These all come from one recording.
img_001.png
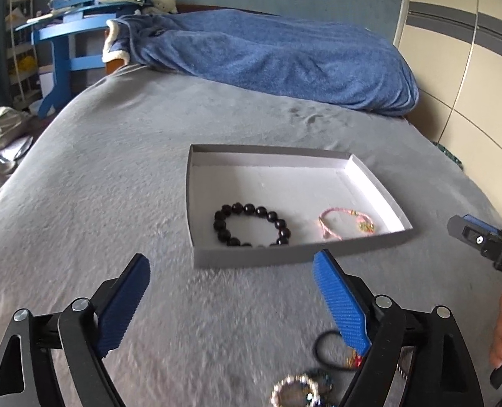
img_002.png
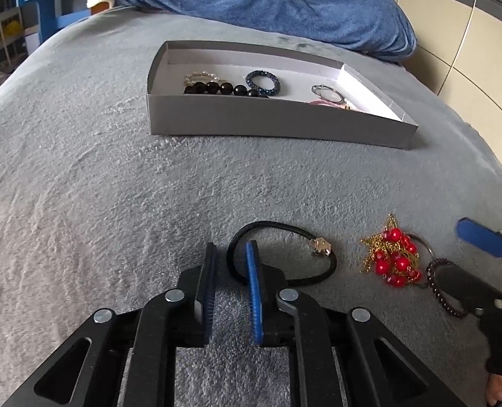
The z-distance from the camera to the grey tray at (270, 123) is 182 millimeters.
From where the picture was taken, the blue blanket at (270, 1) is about 637 millimeters away.
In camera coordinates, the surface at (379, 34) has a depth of 661 millimeters.
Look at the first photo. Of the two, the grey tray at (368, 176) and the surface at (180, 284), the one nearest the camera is the surface at (180, 284).
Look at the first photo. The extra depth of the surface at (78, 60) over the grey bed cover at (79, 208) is 878 millimeters.
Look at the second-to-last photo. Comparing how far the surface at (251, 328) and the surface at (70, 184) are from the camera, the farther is the surface at (70, 184).
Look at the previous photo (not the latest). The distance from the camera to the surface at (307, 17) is 1272 millimeters.
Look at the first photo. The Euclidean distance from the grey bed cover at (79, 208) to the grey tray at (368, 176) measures 441 millimeters.
